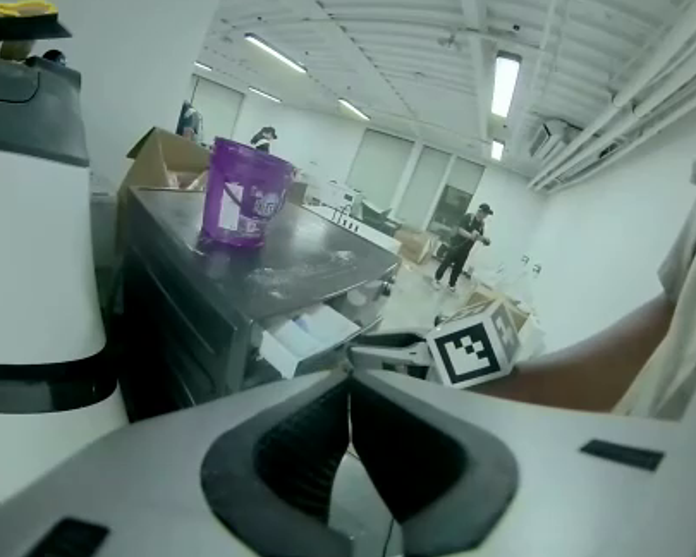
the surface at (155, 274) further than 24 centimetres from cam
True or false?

True

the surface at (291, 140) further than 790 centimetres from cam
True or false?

False

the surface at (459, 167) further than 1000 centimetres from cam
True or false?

False

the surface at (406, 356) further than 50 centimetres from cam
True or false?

False

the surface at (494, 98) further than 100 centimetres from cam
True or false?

True

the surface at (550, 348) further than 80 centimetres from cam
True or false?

True

